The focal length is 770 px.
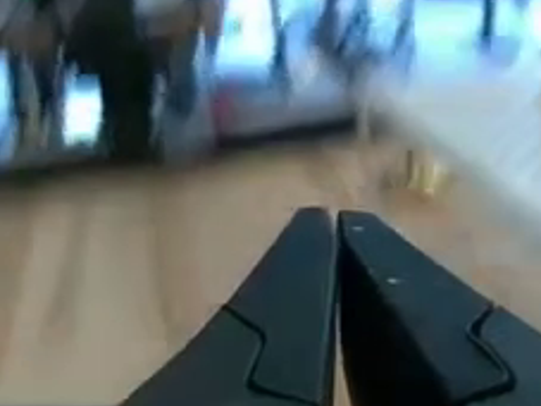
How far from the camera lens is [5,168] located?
75.3 cm

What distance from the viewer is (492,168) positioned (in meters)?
0.32

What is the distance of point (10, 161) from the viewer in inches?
30.10

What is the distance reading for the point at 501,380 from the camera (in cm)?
6.4

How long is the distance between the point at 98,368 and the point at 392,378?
1.324ft

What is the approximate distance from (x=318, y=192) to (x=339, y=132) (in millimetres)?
140

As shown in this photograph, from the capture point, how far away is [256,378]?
0.06 metres

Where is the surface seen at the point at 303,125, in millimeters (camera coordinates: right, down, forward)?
(35, -81, 799)

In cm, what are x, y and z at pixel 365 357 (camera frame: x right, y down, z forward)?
(1.1, 1.7, 9.0)

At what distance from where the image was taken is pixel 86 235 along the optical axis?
2.091 ft

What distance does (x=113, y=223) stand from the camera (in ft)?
2.16

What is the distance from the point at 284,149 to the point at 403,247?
2.288ft

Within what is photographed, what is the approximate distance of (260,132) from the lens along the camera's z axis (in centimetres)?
78.8

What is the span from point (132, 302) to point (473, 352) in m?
0.48

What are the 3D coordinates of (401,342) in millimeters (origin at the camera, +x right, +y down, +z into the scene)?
(13, 13, 77)

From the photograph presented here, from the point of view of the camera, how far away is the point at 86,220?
2.179 ft
